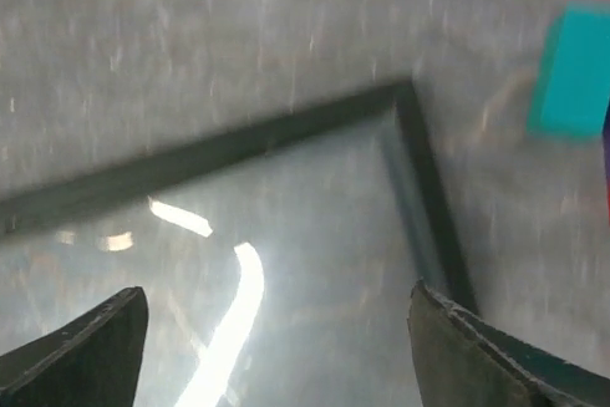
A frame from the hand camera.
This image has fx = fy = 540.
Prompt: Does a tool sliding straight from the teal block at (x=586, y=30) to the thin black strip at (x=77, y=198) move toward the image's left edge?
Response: yes

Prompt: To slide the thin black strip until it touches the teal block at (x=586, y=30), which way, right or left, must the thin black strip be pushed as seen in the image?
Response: right

